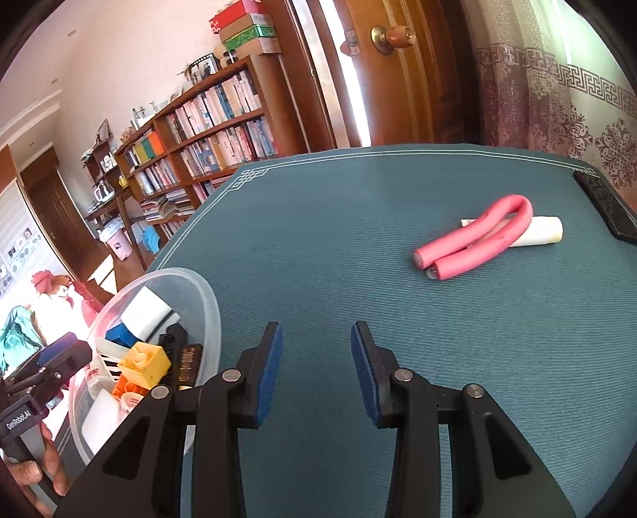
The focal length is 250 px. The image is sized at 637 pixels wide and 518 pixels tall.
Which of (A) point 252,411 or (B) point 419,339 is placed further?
(B) point 419,339

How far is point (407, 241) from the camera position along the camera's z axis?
207mm

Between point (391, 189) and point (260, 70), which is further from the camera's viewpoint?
point (260, 70)

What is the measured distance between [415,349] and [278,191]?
0.299m

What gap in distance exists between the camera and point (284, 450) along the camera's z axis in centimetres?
11.5

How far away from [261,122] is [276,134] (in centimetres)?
14.5

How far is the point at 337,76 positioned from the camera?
3.582 ft

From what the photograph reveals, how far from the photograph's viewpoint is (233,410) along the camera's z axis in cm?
6.3

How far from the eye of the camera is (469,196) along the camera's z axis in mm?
228

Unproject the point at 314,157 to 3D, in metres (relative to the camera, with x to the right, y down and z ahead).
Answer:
(0.001, -0.201, 0.423)

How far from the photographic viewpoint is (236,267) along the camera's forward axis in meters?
0.250

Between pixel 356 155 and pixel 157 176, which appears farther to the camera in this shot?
pixel 157 176

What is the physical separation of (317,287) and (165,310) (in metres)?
0.146

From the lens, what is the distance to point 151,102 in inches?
46.38

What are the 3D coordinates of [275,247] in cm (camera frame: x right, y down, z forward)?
(-4.0, -1.9, 25.5)

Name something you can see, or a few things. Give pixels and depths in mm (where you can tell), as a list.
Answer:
- worktop (358,239): 227 mm
- pink foam curler (473,243): 156 mm
- white tube (545,235)

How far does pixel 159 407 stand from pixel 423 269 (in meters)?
0.188

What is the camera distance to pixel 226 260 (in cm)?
26.5
